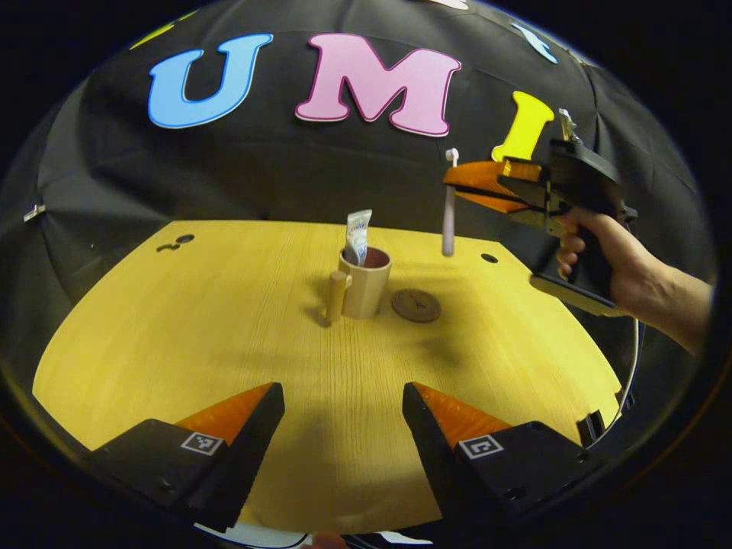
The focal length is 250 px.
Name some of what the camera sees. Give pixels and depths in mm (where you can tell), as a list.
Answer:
- toothbrush (449, 204)
- toothpaste (357, 235): 316 mm
- cup (366, 283): 337 mm

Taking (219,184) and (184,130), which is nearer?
(184,130)

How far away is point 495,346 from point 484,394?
111 millimetres

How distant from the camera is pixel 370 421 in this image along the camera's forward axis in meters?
0.227

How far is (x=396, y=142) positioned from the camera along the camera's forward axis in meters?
0.489

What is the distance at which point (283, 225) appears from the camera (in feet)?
2.064

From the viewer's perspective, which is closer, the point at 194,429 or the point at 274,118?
the point at 194,429

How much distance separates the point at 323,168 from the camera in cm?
53.2

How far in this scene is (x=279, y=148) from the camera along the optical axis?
18.58 inches

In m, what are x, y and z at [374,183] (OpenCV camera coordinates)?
(0.023, -0.260, 0.576)

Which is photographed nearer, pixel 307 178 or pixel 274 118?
pixel 274 118

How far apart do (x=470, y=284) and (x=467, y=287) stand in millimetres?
15

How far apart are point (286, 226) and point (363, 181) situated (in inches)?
9.67

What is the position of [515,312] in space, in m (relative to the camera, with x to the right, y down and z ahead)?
(0.321, 0.088, 0.447)

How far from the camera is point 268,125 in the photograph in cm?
41.8

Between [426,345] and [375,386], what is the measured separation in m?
0.114

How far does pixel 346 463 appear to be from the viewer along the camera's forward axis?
176mm

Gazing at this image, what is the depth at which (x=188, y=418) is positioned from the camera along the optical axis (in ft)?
0.239
